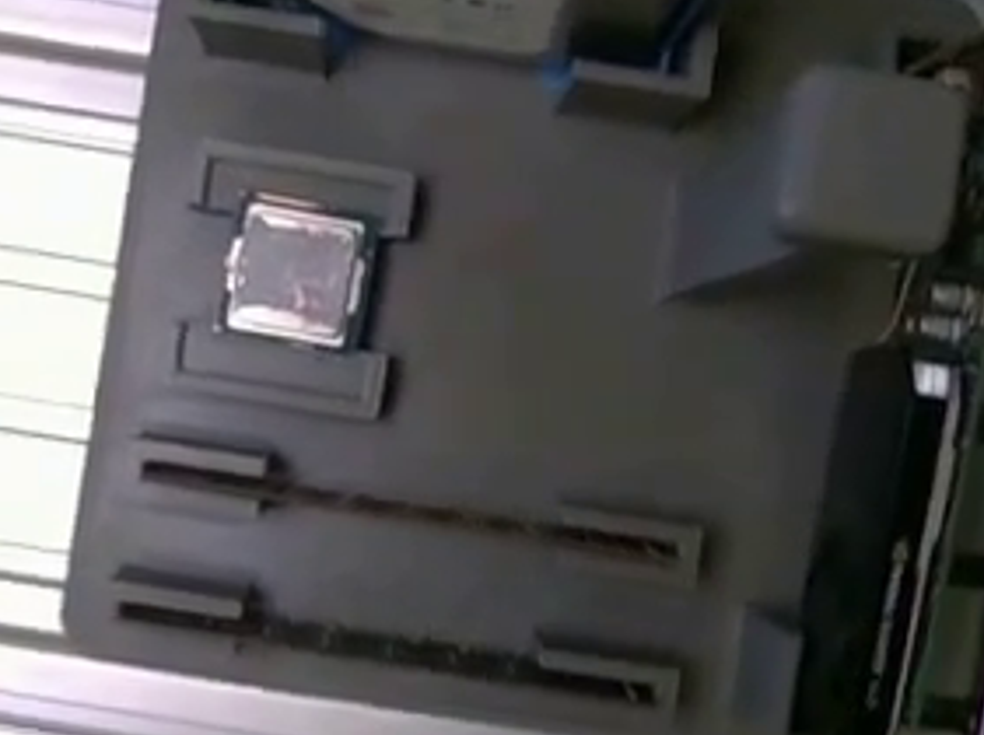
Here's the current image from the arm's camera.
<question>Give your best guess for how wide the small silvery chip is. (Unit: inches) Digits only.</question>
<answer>1.4</answer>
